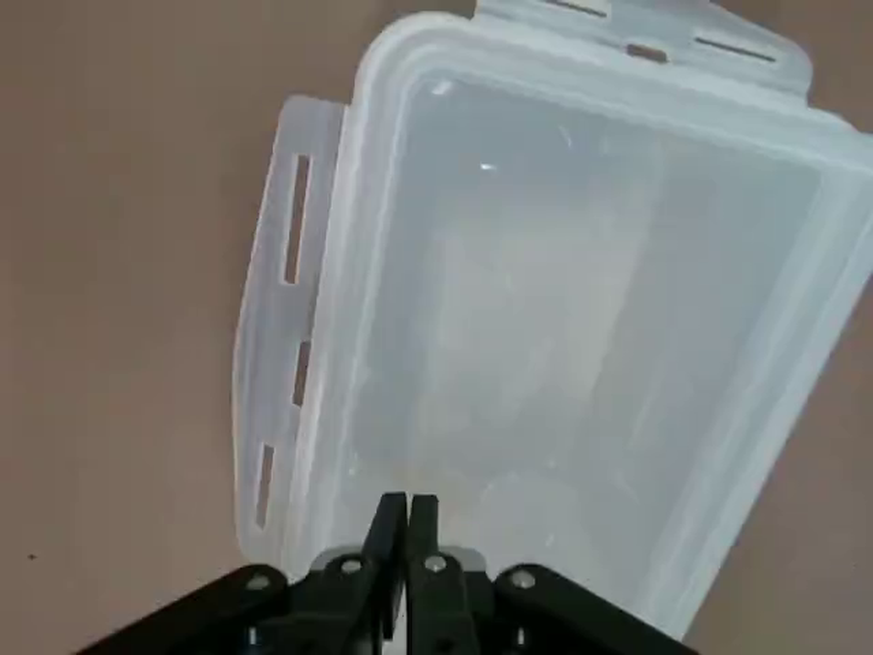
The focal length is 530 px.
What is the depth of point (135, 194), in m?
0.254
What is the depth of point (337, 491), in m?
0.274
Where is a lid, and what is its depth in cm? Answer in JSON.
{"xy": [598, 253], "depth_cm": 26.7}
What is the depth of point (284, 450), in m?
0.306
